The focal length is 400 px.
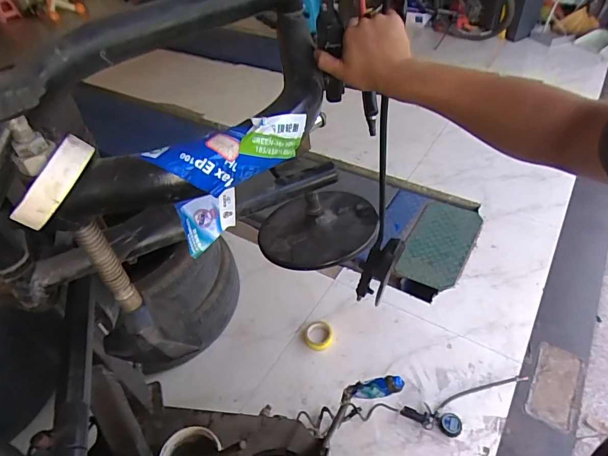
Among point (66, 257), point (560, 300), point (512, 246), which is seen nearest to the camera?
point (66, 257)

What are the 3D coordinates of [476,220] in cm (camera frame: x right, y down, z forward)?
(81.6, -3.7, 188.9)

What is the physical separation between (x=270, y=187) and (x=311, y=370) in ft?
2.946

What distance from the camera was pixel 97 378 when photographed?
83.5cm

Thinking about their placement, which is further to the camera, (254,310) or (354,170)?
(354,170)

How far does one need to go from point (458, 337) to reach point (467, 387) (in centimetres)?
18.5

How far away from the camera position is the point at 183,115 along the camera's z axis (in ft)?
8.558

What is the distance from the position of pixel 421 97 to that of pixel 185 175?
0.294 meters

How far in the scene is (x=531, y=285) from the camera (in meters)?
1.588

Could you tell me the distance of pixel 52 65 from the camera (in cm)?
50.2

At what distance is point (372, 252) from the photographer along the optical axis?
0.855 meters

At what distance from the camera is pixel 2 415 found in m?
1.203

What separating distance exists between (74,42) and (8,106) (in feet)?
0.658

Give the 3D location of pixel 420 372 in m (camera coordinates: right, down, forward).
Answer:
(0.399, 0.494, 1.366)

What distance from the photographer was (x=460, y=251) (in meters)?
1.745

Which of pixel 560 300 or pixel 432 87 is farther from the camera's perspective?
pixel 560 300

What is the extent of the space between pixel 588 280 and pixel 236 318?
141.3cm

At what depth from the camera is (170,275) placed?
123.8cm

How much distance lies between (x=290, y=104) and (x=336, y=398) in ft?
3.647

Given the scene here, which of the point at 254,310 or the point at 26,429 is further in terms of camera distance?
the point at 254,310

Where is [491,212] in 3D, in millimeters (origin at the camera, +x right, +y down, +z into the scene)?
(907, -78, 1927)

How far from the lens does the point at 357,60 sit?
19.94 inches

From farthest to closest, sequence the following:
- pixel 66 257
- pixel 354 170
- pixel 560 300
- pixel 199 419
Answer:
pixel 354 170, pixel 560 300, pixel 199 419, pixel 66 257
